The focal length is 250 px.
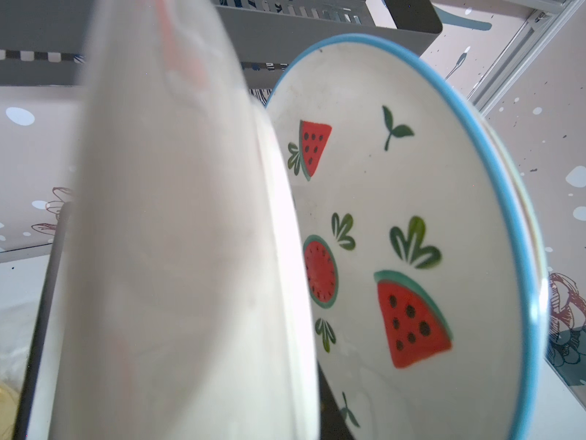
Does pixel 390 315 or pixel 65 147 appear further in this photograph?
pixel 65 147

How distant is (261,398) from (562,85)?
26.89 inches

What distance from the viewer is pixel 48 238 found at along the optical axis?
1.325 feet

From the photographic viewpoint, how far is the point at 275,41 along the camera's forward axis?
17.1 cm

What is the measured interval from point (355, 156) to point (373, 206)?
0.024m

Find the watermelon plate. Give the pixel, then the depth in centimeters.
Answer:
(404, 228), 9.9 centimeters

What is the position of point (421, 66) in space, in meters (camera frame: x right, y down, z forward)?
(0.038, -0.043, 0.075)

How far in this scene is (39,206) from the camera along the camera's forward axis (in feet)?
1.187

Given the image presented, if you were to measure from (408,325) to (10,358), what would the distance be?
0.476 m

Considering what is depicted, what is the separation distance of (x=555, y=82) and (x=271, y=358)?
67.6 cm

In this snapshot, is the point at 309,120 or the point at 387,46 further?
the point at 309,120

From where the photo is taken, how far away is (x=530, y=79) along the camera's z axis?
49.8 cm

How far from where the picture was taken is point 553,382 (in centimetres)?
48.1

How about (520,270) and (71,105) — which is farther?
(71,105)

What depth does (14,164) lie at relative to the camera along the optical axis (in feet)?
1.014

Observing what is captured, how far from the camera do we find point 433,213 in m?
0.086

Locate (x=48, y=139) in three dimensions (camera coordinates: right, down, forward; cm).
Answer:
(-32.4, -9.9, 30.6)

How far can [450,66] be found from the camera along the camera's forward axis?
0.490 m
